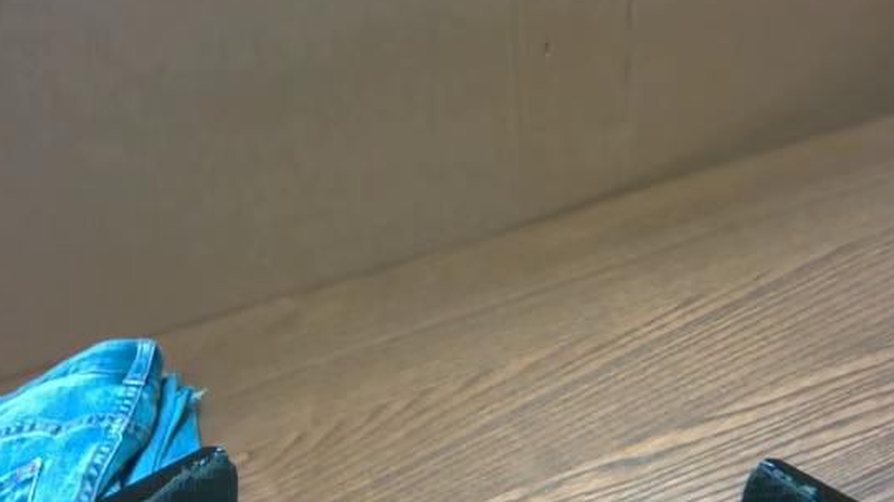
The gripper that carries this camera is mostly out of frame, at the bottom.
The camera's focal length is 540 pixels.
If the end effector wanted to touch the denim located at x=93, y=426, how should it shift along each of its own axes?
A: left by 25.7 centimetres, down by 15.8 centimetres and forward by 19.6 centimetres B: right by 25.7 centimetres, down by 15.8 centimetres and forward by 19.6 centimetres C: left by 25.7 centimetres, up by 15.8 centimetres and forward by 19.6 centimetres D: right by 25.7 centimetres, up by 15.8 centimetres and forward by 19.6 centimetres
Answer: A
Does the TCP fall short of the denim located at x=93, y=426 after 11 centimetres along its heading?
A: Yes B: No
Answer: A
